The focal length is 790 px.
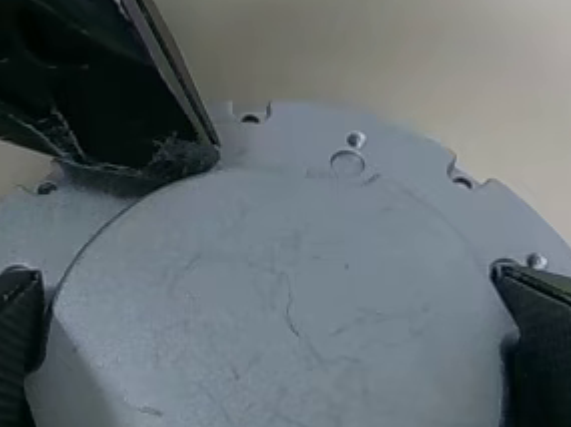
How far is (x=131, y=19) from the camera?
9.4 cm

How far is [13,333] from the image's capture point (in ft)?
0.269

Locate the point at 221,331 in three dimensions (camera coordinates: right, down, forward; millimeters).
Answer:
(-8, 14, 92)

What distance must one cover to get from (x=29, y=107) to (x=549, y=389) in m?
0.070

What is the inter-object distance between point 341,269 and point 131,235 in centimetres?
2.6

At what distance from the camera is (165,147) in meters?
0.101

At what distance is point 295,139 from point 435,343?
1.38 inches

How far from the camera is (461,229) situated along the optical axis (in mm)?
110

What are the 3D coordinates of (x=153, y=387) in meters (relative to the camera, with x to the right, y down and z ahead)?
(-0.015, 0.020, 0.088)

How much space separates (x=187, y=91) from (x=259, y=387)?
40mm

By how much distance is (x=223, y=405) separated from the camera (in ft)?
0.287

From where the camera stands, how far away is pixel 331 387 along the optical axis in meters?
0.090

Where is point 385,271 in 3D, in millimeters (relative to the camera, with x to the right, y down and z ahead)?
(12, 7, 98)

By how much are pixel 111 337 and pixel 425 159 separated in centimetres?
5.2

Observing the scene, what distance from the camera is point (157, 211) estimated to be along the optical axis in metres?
0.098

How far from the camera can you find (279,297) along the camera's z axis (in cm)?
9.5

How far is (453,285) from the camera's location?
0.099 m
